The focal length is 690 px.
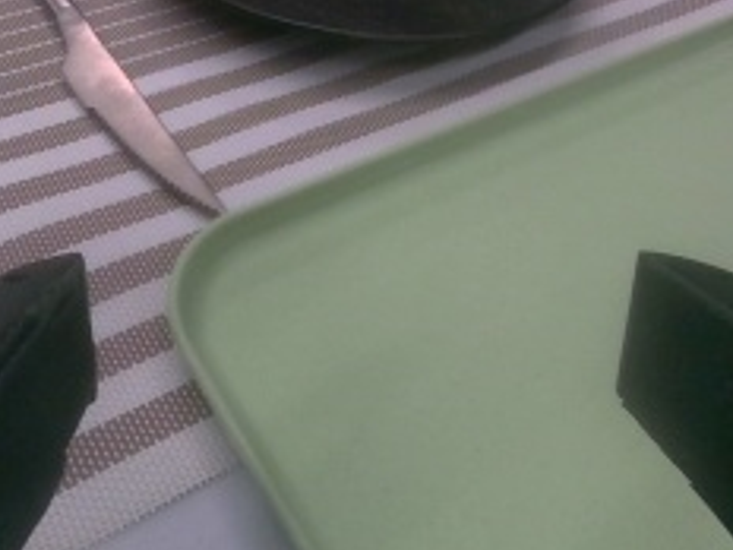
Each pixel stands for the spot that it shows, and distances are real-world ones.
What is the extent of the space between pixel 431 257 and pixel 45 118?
0.138 meters

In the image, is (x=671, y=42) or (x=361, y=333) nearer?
(x=361, y=333)

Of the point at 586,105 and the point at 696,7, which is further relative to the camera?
the point at 696,7

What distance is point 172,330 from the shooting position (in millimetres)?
165

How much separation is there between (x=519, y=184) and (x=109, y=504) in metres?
0.157

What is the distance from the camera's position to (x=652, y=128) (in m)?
0.262

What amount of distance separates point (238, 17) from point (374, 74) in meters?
0.064

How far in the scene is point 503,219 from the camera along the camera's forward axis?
0.724ft

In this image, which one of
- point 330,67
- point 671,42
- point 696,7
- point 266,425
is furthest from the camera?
point 696,7

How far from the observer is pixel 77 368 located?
85 millimetres

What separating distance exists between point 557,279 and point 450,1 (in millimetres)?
136

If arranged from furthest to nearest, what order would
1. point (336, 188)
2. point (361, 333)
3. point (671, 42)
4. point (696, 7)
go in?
point (696, 7), point (671, 42), point (336, 188), point (361, 333)

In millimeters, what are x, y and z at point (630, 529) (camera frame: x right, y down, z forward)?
(60, 58, 168)

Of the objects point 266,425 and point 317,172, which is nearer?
point 266,425

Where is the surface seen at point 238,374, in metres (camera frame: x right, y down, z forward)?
(-0.033, 0.025, 0.172)

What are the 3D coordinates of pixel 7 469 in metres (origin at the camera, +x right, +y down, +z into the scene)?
(-0.037, 0.020, 0.068)

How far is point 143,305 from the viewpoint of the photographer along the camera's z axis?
183mm

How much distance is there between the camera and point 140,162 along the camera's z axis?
217 mm

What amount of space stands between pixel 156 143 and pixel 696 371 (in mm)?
178

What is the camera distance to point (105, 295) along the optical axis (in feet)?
0.600

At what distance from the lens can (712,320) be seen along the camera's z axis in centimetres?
8.5

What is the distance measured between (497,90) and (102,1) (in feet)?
0.545

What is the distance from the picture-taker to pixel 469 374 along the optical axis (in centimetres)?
18.4
